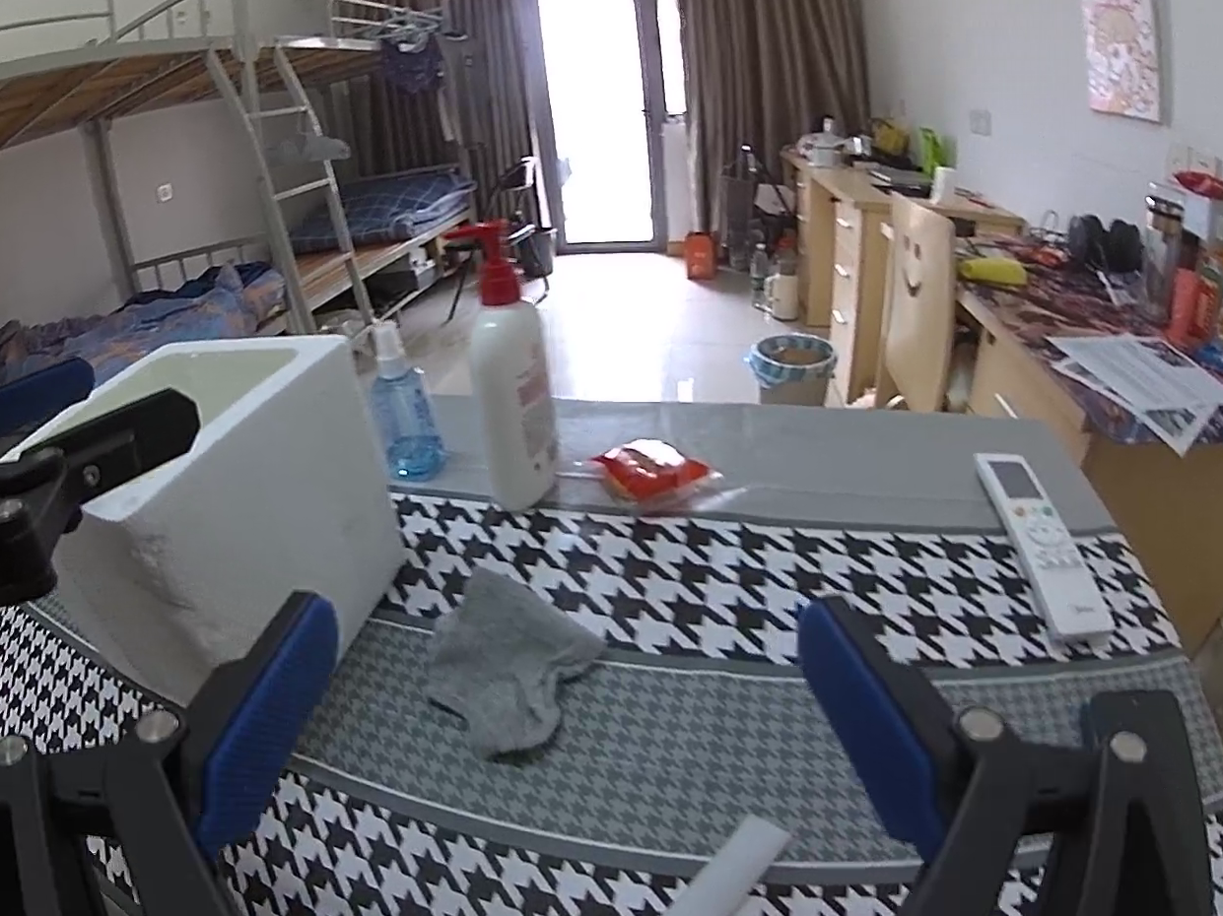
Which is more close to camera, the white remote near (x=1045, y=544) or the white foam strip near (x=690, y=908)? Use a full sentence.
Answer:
Of the white remote near (x=1045, y=544) and the white foam strip near (x=690, y=908), nearest the camera position is the white foam strip.
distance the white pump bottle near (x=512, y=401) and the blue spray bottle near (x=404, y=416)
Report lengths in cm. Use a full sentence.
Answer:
The direct distance between the white pump bottle near (x=512, y=401) and the blue spray bottle near (x=404, y=416) works out to 11.9 cm.
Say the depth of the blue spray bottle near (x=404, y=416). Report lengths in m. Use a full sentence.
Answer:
The distance between the lens and the blue spray bottle near (x=404, y=416) is 0.465 m.
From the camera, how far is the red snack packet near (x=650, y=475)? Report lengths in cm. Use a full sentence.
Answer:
The red snack packet near (x=650, y=475) is at a depth of 41.5 cm.
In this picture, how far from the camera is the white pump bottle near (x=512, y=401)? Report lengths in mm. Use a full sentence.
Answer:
The estimated depth of the white pump bottle near (x=512, y=401) from the camera is 391 mm.
